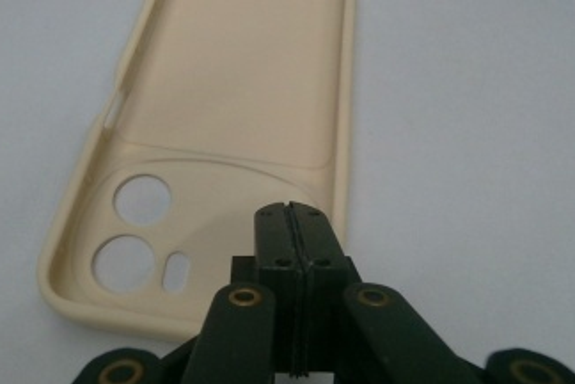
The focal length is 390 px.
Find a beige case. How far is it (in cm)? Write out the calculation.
Position in the image: (222, 121)
Endpoints: (79, 162), (347, 173)
Apparent size = √((347 - 79)² + (173 - 162)²) = 268 px
Physical size ≈ 8.9 cm
Distance from the camera = focal length × physical size / apparent size = 390 × 8.9 / 268 = 13.0 cm
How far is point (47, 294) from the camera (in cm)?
10.9
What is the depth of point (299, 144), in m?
0.13
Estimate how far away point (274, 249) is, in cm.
7.9
